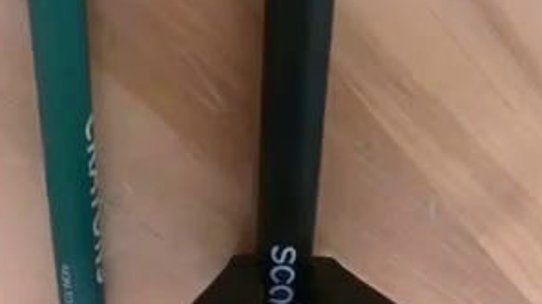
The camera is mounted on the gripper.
Camera distance of the spot at [396, 244]?
(A) 0.01 meters
(B) 0.11 meters
(C) 0.06 meters
(D) 0.03 meters
(B)
Find the depth of the black pen at [296, 84].
(A) 0.09 meters
(B) 0.15 meters
(A)
Report the depth value at the printed word at [280, 290].
(A) 0.19 meters
(B) 0.10 meters
(C) 0.03 meters
(D) 0.05 meters
(B)
What is the depth value of the dark green stick at [64, 121]?
(A) 0.15 meters
(B) 0.09 meters
(B)
I want to know how far the spot at [252, 197] is from the camera.
(A) 0.10 meters
(B) 0.05 meters
(A)
What's the range from the camera to the spot at [391, 106]?
(A) 0.01 meters
(B) 0.10 meters
(C) 0.05 meters
(D) 0.02 meters
(B)
Find the distance between the spot at [145, 146] and the camera.
(A) 0.10 meters
(B) 0.20 meters
(C) 0.90 meters
(D) 0.43 meters
(A)
How long would a straight line from the dark green stick at [64, 121] to the printed word at [280, 290] be? Roughly is fine.
0.04 meters
